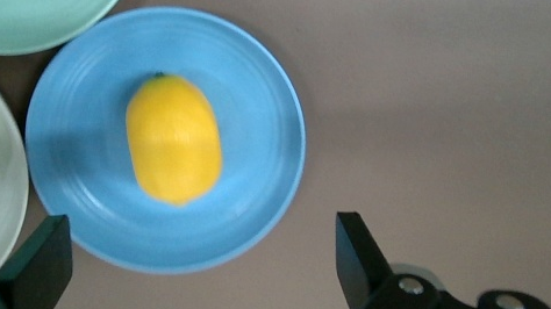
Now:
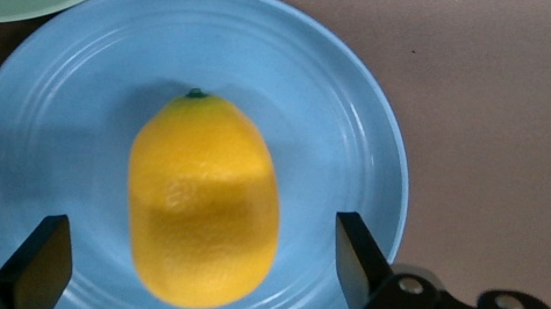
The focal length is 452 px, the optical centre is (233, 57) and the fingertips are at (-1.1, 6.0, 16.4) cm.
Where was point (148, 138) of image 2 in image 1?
[134, 104]
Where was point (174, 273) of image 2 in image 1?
[161, 178]
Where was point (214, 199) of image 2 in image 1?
[177, 131]
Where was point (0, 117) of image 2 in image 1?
[44, 111]
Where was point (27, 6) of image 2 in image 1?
[49, 39]
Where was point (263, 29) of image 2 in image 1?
[198, 31]
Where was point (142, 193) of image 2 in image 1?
[135, 135]
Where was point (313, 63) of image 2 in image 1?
[232, 47]
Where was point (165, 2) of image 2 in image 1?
[134, 24]
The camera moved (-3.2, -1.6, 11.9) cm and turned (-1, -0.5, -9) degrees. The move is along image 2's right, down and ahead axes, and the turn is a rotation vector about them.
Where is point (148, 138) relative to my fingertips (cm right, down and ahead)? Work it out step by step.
Same point in image 1: (134, 104)
Lens distortion: small
Without the rotation = (134, 104) rotated by (1, 0.5, 9) degrees = (133, 80)
Disparity in y = 80 - 138 = -58 px
Pixels from centre = 80 - 57 = 23 px
Depth = (focal length × move down - pixels from centre × move ahead) / disparity = (452 × (-1.6) - 23 × 11.9) / (-58) = (-723.2 - 273.7) / (-58) = -996.9 / (-58) = 17.2 cm
Right of the camera = (x - centre x) × depth / focal length = (148 - 233) × 17.2 / 452 = -3.2 cm
Down from the camera = (y - centre y) × depth / focal length = (138 - 57) × 17.2 / 452 = 3.1 cm
From the fingertips = (right, down, depth) - fingertips = (-3.2, 3.1, 17.2) - (-1.1, 6.0, 16.4) = (-2.1, -2.9, 0.8) cm
Between the fingers? no
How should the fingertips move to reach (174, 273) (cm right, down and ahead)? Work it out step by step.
Same point in image 1: (161, 178)
Lens distortion: small
Without the rotation = (161, 178) rotated by (1, 0.5, 9) degrees = (148, 157)
Disparity in y = 157 - 273 = -116 px
Pixels from centre = 157 - 57 = 100 px
Depth = (focal length × move down - pixels from centre × move ahead) / disparity = (452 × (-1.6) - 100 × 11.9) / (-116) = (-723.2 - 1190) / (-116) = -1913.2 / (-116) = 16.5 cm
Right of the camera = (x - centre x) × depth / focal length = (174 - 233) × 16.5 / 452 = -2.2 cm
Down from the camera = (y - centre y) × depth / focal length = (273 - 57) × 16.5 / 452 = 7.9 cm
From the fingertips = (right, down, depth) - fingertips = (-2.2, 7.9, 16.5) - (-1.1, 6.0, 16.4) = (-1.1, 1.9, 0.1) cm
Between the fingers? no
